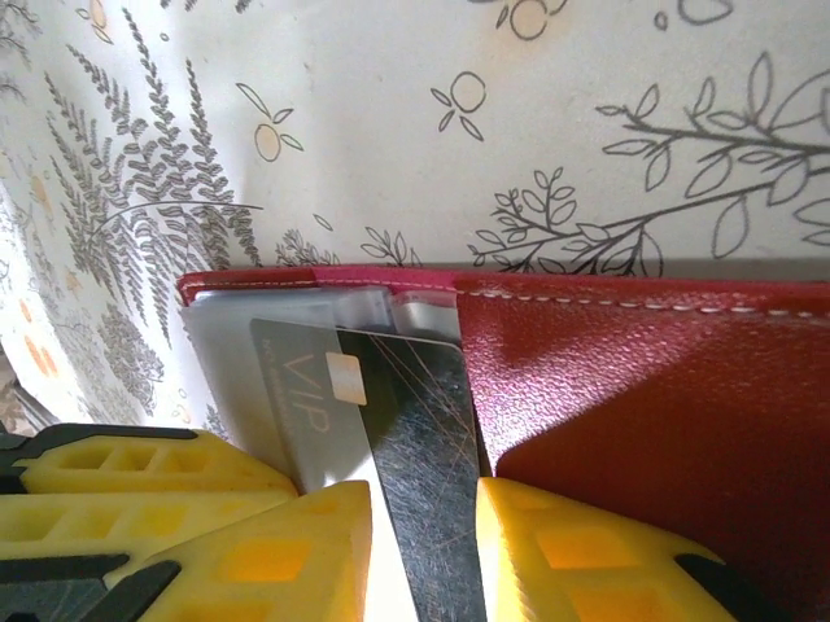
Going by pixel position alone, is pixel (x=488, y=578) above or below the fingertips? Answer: Pixel (x=488, y=578) appears below the fingertips in the picture.
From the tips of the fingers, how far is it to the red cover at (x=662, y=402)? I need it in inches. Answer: 1.9 in from the fingertips.
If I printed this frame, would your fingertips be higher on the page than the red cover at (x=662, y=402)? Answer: No.
